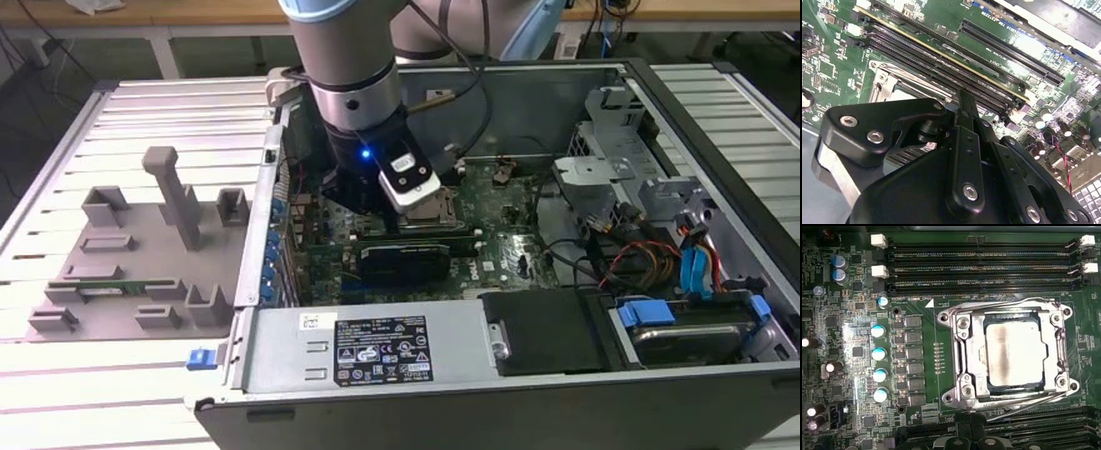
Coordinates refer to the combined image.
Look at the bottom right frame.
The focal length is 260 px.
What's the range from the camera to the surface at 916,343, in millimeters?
Somewhere near 177 millimeters.

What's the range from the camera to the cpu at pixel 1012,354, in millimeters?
Somewhere near 180 millimeters.

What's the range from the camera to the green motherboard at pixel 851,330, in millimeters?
Somewhere near 173 millimeters.

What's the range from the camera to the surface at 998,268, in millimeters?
Somewhere near 187 millimeters.

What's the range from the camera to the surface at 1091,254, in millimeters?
Somewhere near 178 millimeters.

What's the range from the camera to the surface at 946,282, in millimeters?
Somewhere near 182 millimeters.

